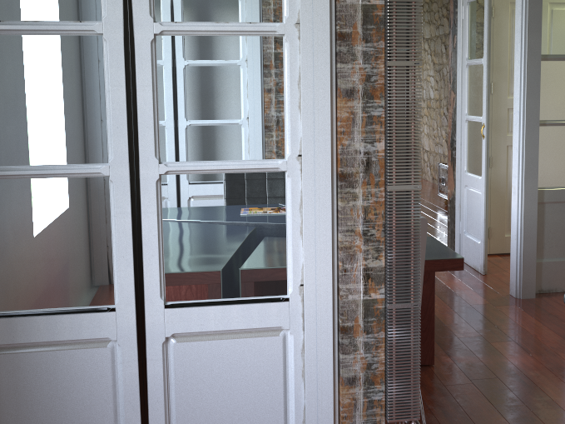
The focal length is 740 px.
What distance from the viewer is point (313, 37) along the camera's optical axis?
7.53ft

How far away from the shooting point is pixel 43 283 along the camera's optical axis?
7.77ft

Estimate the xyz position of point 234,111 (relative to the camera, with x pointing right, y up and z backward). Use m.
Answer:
(-0.15, 0.32, -2.34)

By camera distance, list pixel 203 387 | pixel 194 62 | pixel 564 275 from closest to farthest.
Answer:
pixel 194 62 < pixel 203 387 < pixel 564 275

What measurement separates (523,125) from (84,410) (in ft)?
11.0

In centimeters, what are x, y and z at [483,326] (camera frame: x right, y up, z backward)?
(119, -68, -432)

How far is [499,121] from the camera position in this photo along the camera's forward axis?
233 inches

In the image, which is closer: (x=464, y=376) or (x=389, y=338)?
(x=389, y=338)

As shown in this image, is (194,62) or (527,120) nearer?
(194,62)

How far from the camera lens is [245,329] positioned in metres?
2.45

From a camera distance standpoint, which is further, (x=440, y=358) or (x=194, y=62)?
(x=440, y=358)

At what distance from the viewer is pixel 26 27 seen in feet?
7.29

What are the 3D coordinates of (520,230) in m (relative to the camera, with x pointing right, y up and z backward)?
(1.57, -0.12, -4.78)

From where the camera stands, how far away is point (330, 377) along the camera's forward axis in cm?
249

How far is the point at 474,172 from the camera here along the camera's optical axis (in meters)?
5.60

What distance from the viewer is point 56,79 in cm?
227

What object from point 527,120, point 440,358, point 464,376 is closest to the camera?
point 464,376

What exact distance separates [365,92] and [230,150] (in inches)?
18.5

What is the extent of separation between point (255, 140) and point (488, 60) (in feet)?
11.1

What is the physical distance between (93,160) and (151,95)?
10.6 inches

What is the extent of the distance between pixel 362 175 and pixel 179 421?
1.00 m

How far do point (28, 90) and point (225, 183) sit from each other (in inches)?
25.7

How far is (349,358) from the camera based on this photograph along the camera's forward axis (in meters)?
2.47
